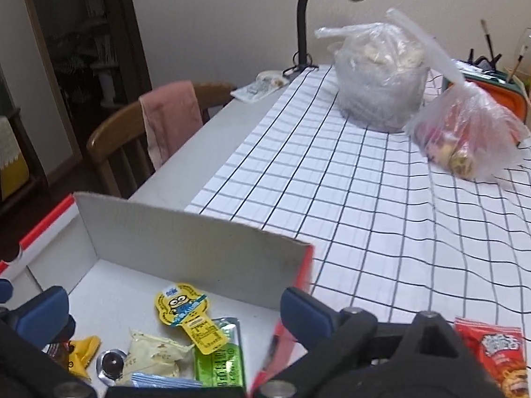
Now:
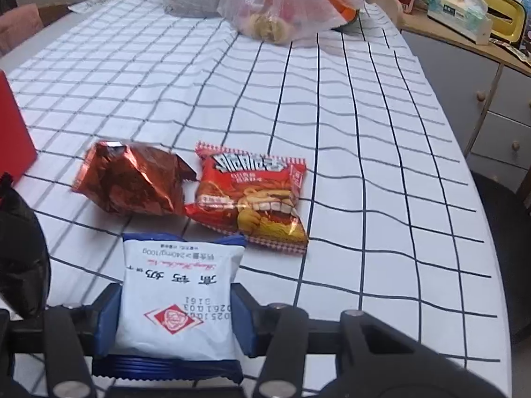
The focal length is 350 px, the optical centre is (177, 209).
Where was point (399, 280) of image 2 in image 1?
out of view
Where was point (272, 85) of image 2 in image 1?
[479, 238]
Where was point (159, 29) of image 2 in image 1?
[353, 146]
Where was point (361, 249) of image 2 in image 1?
out of view
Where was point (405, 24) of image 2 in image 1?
out of view
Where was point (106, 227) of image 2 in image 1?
out of view
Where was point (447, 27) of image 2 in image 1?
out of view
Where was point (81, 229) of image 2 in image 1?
out of view
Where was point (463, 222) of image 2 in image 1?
out of view
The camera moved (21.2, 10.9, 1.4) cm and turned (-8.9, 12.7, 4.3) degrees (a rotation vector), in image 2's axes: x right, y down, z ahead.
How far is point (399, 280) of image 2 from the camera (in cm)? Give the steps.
Same point in image 1: out of view, so can't triangulate
Depth by eye ≈ 21.8 cm
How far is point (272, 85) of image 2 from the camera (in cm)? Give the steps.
Same point in image 1: (479, 238)
Lens distortion: too large to triangulate
Depth by eye ≈ 41.4 cm
